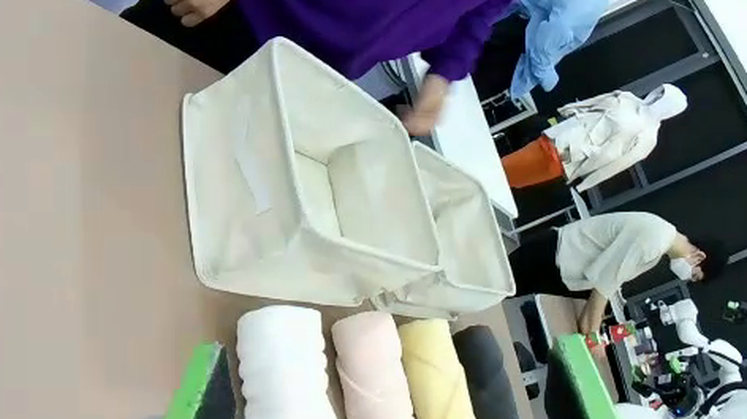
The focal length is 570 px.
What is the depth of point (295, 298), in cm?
62.0
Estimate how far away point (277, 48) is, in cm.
53.5
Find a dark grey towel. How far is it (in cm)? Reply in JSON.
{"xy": [480, 353], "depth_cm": 89.0}
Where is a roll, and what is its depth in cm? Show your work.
Location: (367, 343)
Opposite edges: (348, 415), (411, 400)
Apparent size = √((411 - 348)² + (415 - 400)²) = 65 px
True size ≈ 7.2 cm
Distance from the camera = focal length × true size / apparent size = 570 × 7.2 / 65 = 63.1 cm
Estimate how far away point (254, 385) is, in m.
0.471
